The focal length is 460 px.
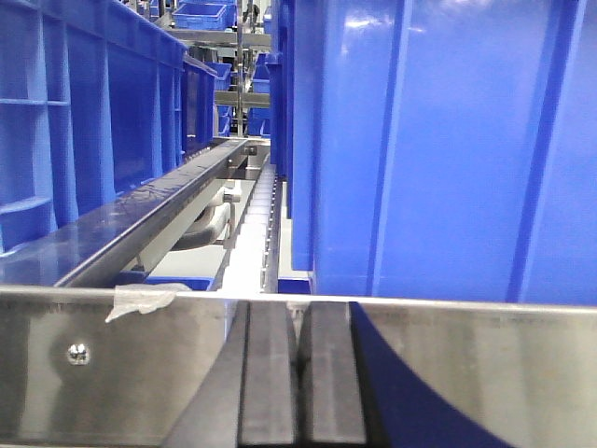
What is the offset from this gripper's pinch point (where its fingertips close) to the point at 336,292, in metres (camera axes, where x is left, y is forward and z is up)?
(-0.019, 0.108, -0.011)

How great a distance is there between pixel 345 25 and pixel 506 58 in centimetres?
6.8

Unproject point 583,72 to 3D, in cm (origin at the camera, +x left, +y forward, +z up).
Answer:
(-11.9, 19.7, 5.7)

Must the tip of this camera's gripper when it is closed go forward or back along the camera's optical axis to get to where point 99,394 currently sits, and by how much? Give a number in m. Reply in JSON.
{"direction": "forward", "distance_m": 0.033}

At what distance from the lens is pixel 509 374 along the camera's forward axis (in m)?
0.194

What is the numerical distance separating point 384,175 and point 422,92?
37 millimetres

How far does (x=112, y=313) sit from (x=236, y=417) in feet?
0.402

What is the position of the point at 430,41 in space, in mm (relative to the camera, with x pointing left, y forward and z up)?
(-52, 184, 65)

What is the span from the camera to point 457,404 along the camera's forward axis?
0.124 metres

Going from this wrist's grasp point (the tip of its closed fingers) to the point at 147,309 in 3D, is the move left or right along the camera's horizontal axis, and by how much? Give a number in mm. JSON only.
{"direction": "left", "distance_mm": 57}

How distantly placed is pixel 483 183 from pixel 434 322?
66 mm

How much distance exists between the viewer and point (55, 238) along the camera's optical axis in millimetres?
254

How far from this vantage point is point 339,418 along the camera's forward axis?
0.077m

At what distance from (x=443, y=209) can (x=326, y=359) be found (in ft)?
0.439

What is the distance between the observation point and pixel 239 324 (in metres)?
0.100

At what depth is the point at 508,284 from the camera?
0.725ft

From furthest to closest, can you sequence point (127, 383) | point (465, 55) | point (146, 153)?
point (146, 153), point (465, 55), point (127, 383)

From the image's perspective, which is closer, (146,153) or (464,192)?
(464,192)

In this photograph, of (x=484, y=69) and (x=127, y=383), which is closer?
(x=127, y=383)

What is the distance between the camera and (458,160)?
206 millimetres

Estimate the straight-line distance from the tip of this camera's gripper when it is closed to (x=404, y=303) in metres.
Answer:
0.073

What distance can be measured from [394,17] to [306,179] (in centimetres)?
8.9

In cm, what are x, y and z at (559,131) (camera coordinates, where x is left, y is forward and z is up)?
(-10.9, 19.8, 3.2)

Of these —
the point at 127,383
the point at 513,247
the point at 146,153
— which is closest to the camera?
the point at 127,383

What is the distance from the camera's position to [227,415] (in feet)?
0.243

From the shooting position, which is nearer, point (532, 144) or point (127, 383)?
point (127, 383)

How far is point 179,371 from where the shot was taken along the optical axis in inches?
6.99
